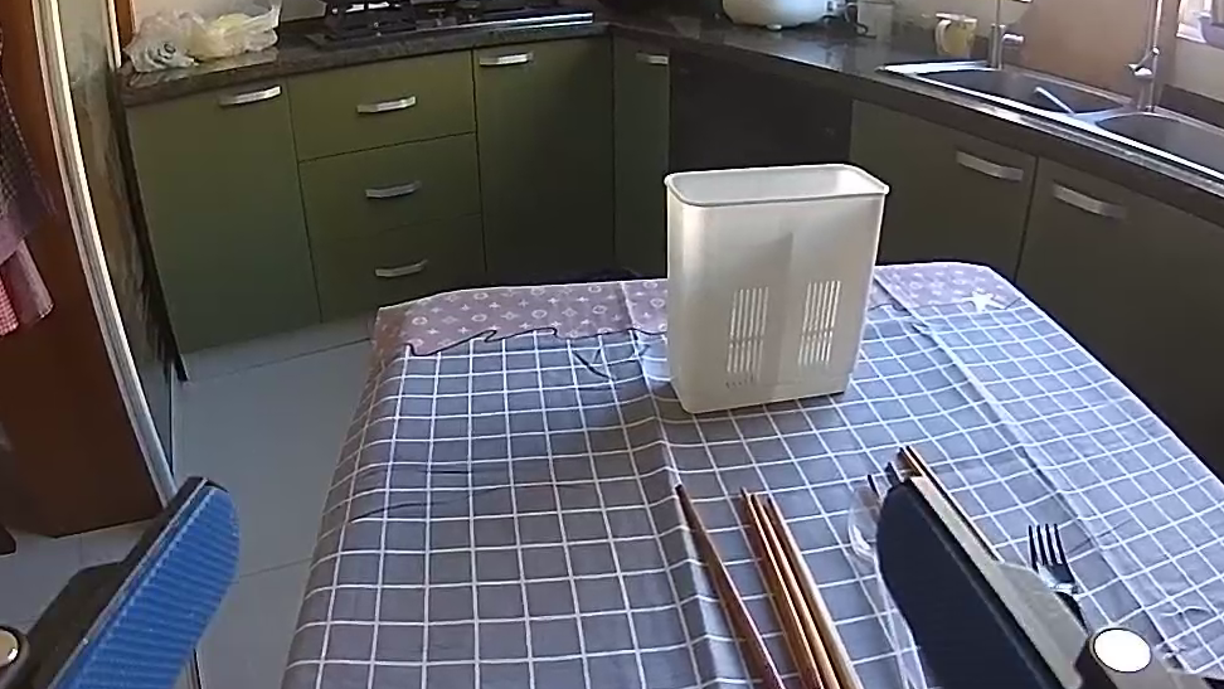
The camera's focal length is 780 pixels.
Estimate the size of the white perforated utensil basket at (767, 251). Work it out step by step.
Physical size ≈ 16.2 cm
Edges: (776, 167), (779, 400)
Size in the image = √((779 - 776)² + (400 - 167)²) = 233 px
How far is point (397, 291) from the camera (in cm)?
204.7
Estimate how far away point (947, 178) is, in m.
1.117
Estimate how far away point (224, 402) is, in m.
1.787
